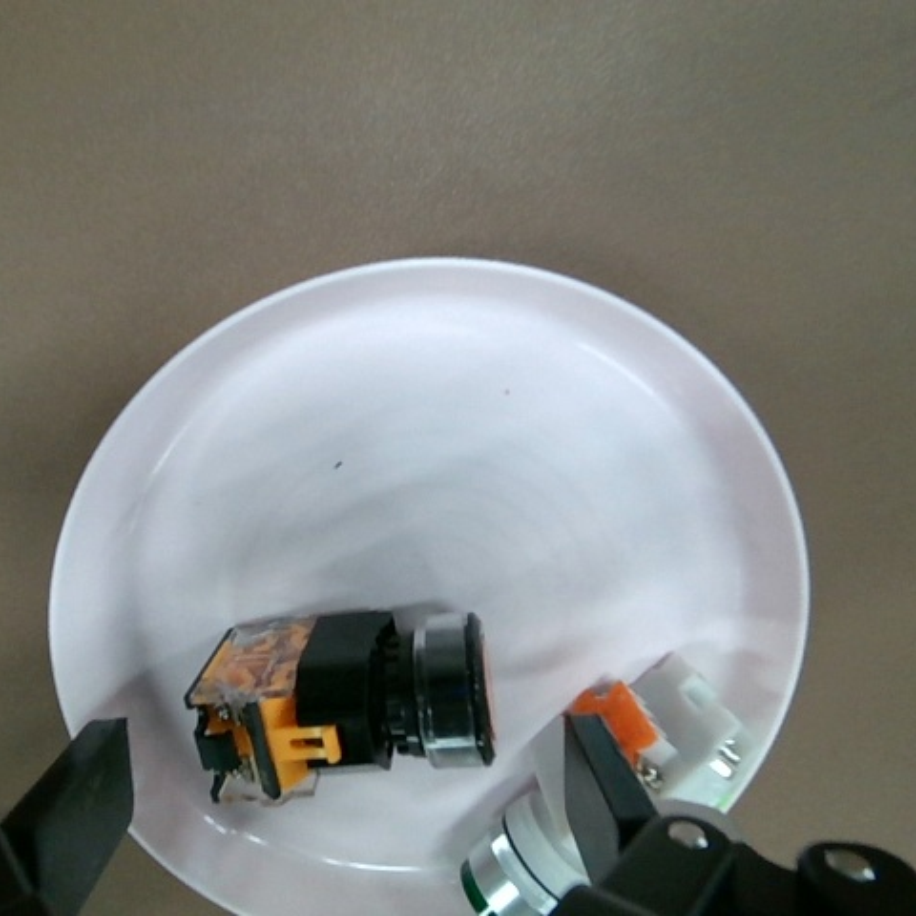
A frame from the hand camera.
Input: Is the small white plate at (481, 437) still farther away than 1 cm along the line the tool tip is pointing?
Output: yep
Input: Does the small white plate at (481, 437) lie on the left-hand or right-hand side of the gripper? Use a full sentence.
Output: Aligning the TCP with the small white plate at (481, 437) requires a shift to the right.
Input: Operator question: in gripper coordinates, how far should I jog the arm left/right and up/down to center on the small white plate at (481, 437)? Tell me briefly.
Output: Shift 3.3 cm to the right and 6.3 cm up.
